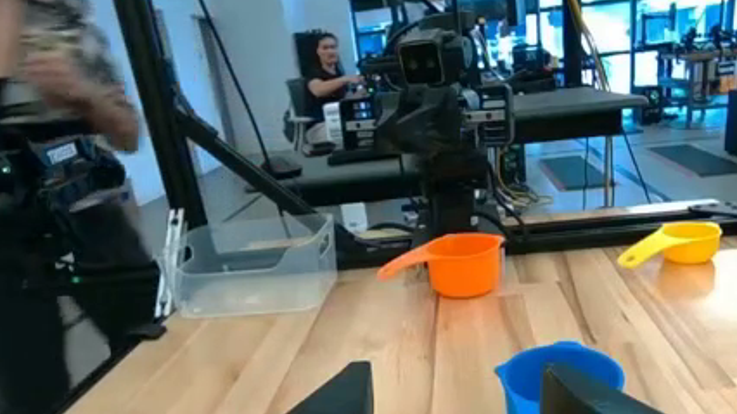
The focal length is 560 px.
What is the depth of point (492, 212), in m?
0.762
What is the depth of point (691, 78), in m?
4.988
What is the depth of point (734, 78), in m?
4.872
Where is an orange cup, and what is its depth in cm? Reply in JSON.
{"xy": [457, 260], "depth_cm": 61.0}
